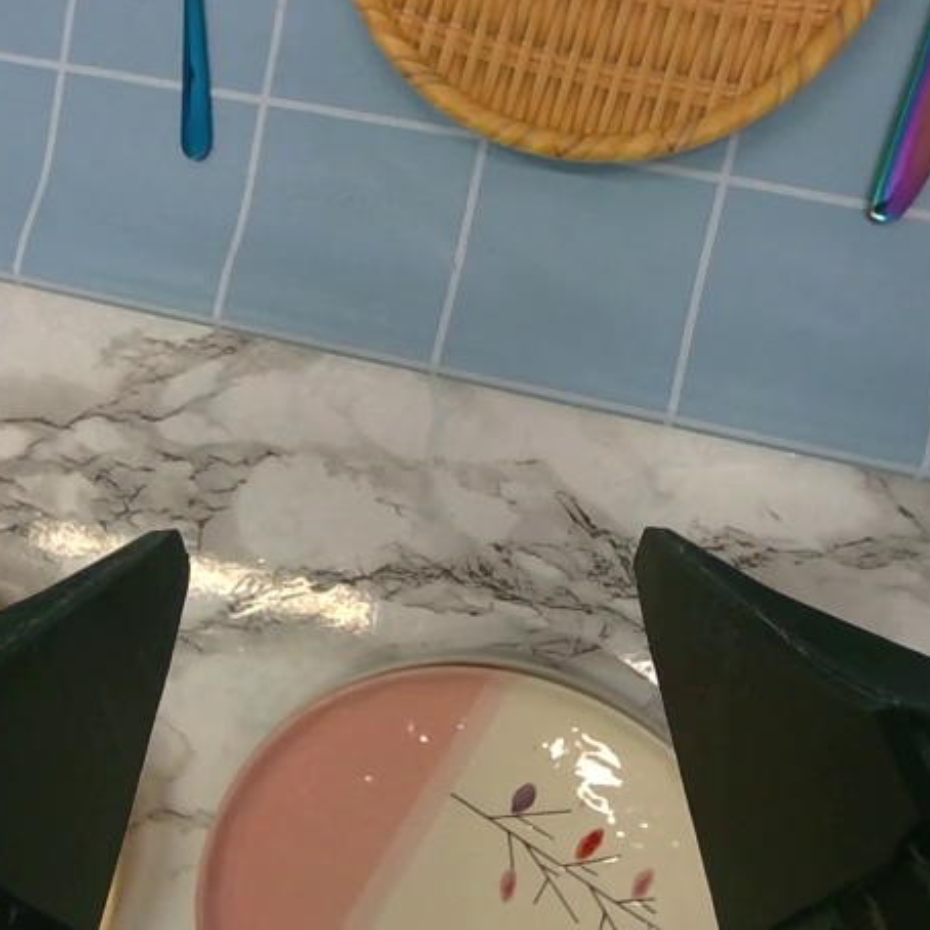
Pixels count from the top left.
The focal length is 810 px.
Operator: Would the gripper still be short of the blue utensil at pixel (195, 125) after advancing 400 mm in the direction it points?
(a) No (b) Yes
Robot: a
Operator: How far does the hand need to go straight ahead to be even with the plate at pixel (441, 795)?
Robot: 7 mm
Operator: Left or right: where is the blue utensil at pixel (195, 125) relative to the jaws?
(a) right (b) left
Robot: b
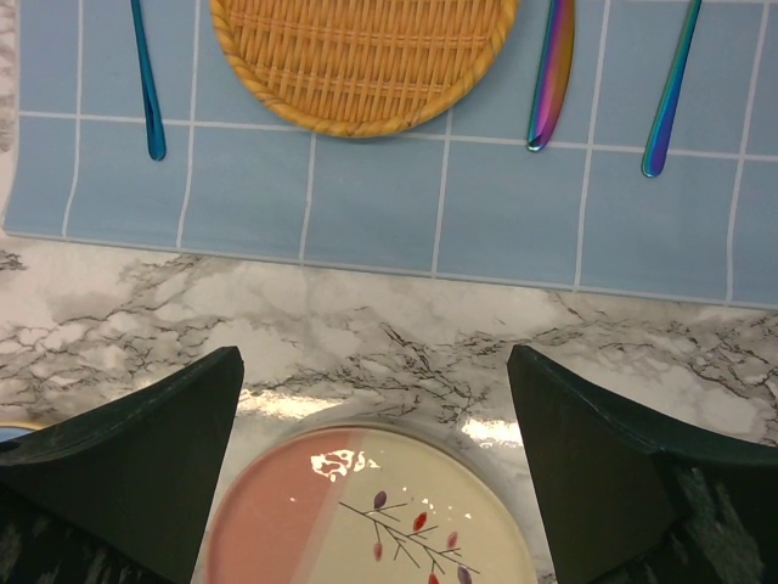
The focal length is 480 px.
Operator: Would the gripper still be short of the orange woven disc at pixel (344, 67) after advancing 290 mm in the direction it points?
(a) Yes (b) No
Robot: b
Operator: How far does the hand need to go straight ahead to be even with the blue utensil at pixel (154, 133)?
(a) 718 mm (b) 105 mm (c) 378 mm (d) 199 mm
Robot: d
Operator: Left or right: where is the orange woven disc at pixel (344, 67) relative to the jaws?
(a) right (b) left
Robot: b
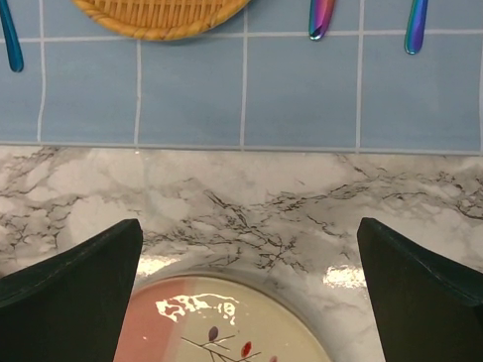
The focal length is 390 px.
Operator: How far does the hand need to go straight ahead to be even with the cream plate at pixel (206, 343)?
Robot: 12 mm
Operator: Left or right: where is the cream plate at pixel (206, 343) relative to the jaws?
(a) right (b) left
Robot: b
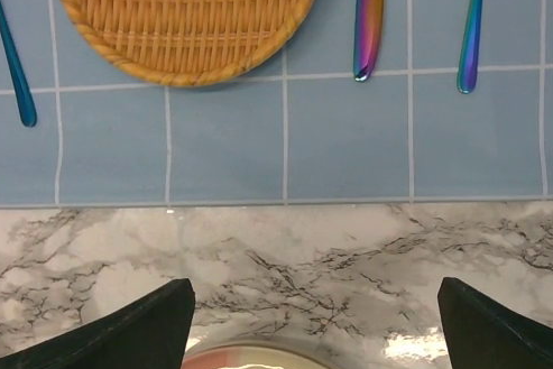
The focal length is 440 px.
Operator: How far does the hand need to go straight ahead to be even with the blue utensil at pixel (28, 113)?
(a) 186 mm (b) 112 mm
Robot: a
Operator: Left or right: where is the blue utensil at pixel (28, 113) relative to the jaws?
(a) left (b) right
Robot: a
